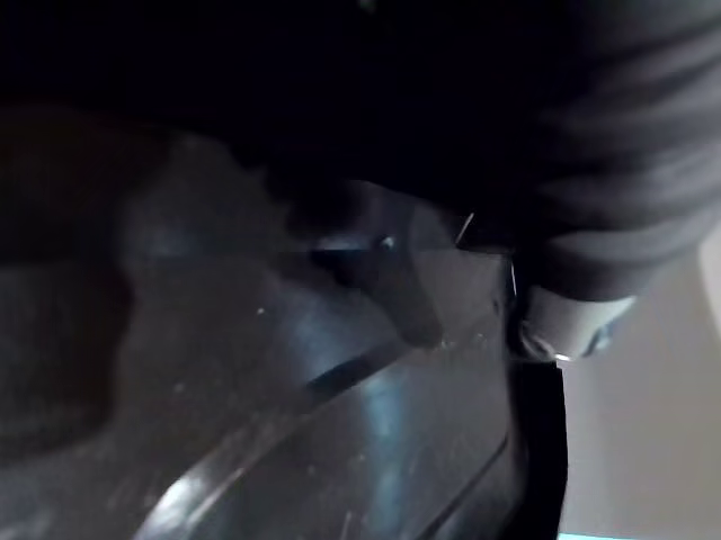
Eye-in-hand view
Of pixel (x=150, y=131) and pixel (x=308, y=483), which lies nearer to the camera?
pixel (x=150, y=131)
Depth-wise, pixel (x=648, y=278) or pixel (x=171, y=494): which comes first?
pixel (x=171, y=494)
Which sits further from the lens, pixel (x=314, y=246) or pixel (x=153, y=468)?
pixel (x=314, y=246)
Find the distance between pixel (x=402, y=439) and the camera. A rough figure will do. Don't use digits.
five inches
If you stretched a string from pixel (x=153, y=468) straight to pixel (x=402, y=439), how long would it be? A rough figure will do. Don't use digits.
three inches
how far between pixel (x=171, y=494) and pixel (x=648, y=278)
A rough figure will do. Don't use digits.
five inches
